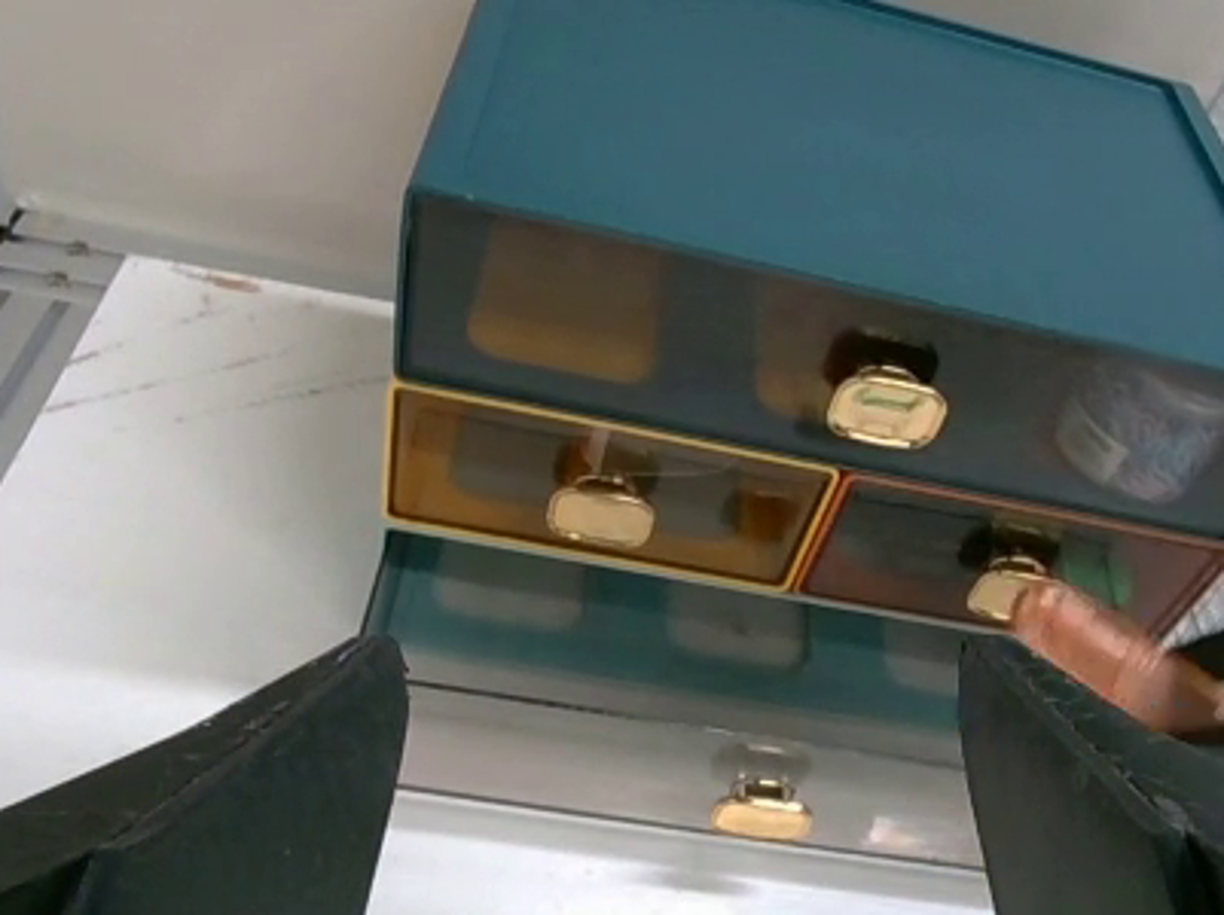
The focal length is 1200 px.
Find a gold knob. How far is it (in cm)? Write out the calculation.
Position in the image: (761, 809)
Opposite edges: (715, 809), (807, 809)
Span in pixels = 807 - 715 = 92 px
Physical span ≈ 3.5 cm
Depth = focal length × physical span / span in pixels = 1200 × 3.5 / 92 = 45.7 cm
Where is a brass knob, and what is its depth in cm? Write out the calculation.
Position in the image: (599, 510)
Opposite edges: (547, 510), (654, 510)
Span in pixels = 654 - 547 = 107 px
Physical span ≈ 3.9 cm
Depth = focal length × physical span / span in pixels = 1200 × 3.9 / 107 = 43.7 cm
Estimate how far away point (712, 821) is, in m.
0.455
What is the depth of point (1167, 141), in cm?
51.7
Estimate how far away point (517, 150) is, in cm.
38.3
